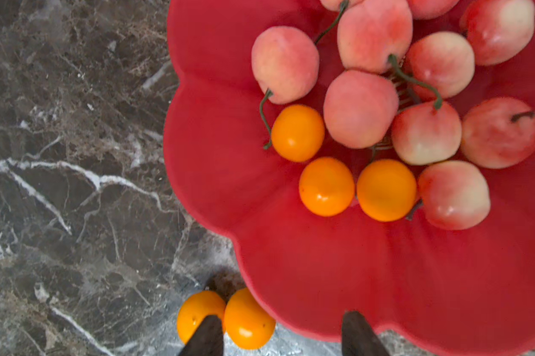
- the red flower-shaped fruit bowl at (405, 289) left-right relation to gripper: right
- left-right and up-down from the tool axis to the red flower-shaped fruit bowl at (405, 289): 6.3 centimetres to the right and 3.2 centimetres down
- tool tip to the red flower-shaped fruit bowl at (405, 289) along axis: 4.5 centimetres
